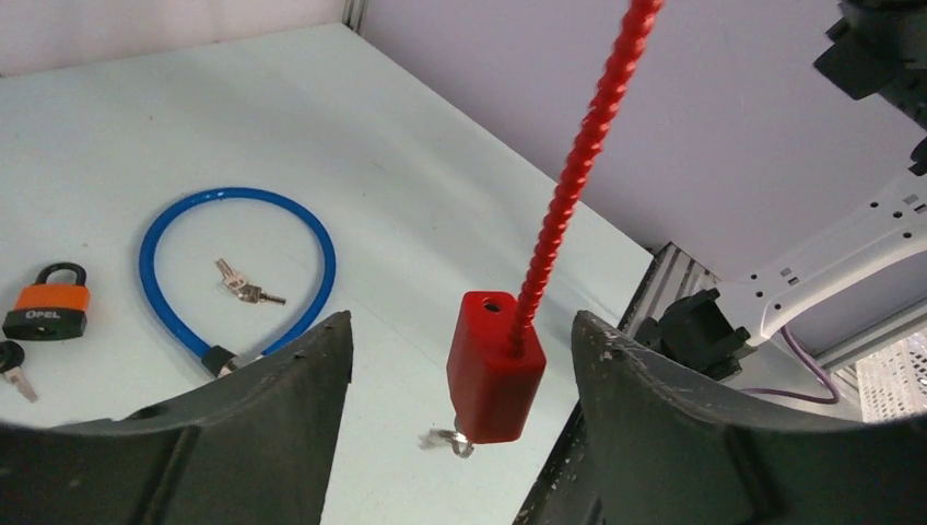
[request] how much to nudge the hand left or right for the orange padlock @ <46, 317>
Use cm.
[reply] From here, 31.8 centimeters to the left.
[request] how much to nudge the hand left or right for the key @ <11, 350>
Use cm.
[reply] From here, 33.5 centimeters to the left.
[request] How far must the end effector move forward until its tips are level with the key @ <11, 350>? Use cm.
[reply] Close to 9.2 centimeters.
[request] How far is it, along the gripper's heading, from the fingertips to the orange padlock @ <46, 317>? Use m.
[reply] 0.115 meters.
